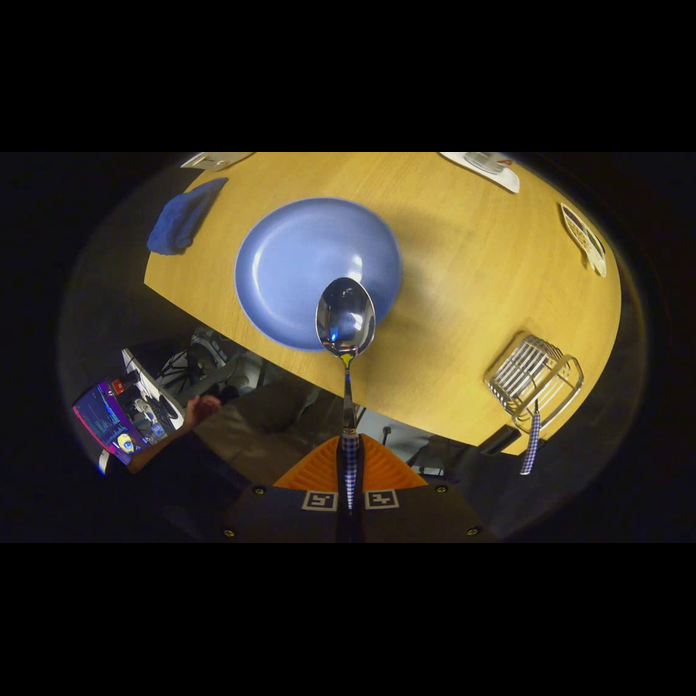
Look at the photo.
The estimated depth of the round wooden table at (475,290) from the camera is 19.2 cm.
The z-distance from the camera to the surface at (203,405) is 36.0 cm.
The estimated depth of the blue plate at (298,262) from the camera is 21.6 cm.
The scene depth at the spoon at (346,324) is 17.7 cm.
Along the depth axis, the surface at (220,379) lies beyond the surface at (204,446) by 82.4 cm.
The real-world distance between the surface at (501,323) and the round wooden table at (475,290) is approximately 6.1 cm.
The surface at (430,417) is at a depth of 27.3 cm.
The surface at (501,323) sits 19.8 cm from the camera.
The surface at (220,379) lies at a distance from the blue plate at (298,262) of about 115.7 cm.
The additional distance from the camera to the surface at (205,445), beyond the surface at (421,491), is 17.1 cm.
